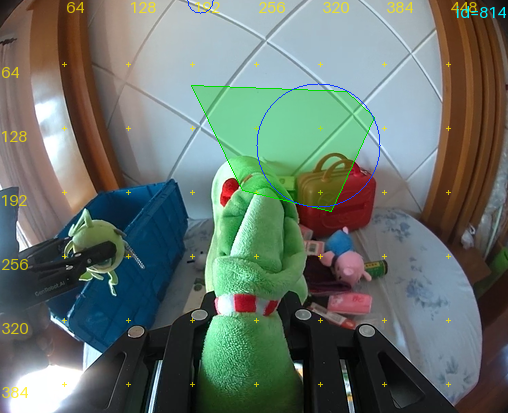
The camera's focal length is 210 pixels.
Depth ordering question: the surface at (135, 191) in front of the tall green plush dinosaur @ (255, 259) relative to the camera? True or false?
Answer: False.
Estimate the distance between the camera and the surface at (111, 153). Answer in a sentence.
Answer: The surface at (111, 153) sits about 0.762 m away.
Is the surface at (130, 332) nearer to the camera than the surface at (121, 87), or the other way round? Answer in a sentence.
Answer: I'd say the surface at (130, 332).
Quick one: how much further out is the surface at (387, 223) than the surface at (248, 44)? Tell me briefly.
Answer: By about 0.200 m.
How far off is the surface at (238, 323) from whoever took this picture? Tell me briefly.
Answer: About 0.065 m.
